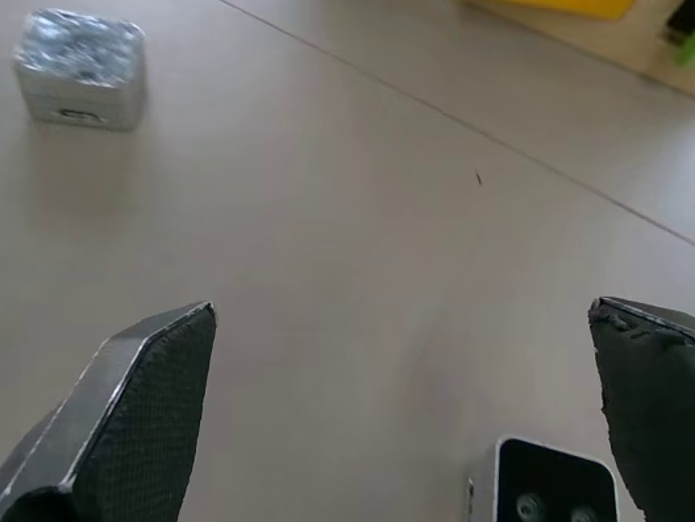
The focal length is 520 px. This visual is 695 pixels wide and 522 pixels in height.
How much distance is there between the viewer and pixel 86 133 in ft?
0.662

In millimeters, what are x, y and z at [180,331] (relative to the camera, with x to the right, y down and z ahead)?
(-27, 11, 84)

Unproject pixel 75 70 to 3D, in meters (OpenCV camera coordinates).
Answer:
(-0.101, -0.071, 0.194)

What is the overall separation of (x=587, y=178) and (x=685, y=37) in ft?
0.437

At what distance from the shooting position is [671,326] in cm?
7.5

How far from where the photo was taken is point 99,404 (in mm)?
62

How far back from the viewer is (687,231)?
0.274 meters

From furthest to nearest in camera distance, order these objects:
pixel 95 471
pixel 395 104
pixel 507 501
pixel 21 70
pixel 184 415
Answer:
pixel 395 104 → pixel 21 70 → pixel 507 501 → pixel 184 415 → pixel 95 471

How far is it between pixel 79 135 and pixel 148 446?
0.169 metres

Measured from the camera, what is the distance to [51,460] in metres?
0.056

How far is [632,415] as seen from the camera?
8.3cm

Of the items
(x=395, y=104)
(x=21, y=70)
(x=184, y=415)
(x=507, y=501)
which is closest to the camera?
(x=184, y=415)

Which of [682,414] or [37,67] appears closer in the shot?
[682,414]

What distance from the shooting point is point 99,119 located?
0.201m

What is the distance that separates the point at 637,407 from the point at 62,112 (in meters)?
0.210

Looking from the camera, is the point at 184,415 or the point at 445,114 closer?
the point at 184,415

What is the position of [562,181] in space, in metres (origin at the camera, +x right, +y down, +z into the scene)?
(0.113, -0.042, 0.270)

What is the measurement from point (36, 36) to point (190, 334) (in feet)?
0.553

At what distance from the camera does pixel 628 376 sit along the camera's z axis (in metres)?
0.084

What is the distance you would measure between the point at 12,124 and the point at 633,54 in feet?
1.159

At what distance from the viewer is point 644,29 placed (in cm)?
32.4

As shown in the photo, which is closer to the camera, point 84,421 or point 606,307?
point 84,421

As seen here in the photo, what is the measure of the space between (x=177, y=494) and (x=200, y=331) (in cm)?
2.8
